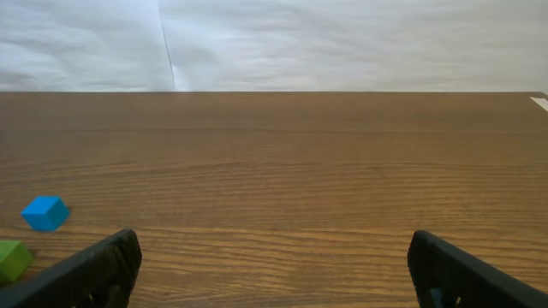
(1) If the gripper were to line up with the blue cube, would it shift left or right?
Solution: For the blue cube, it's left.
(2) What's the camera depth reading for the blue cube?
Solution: 295 millimetres or so.
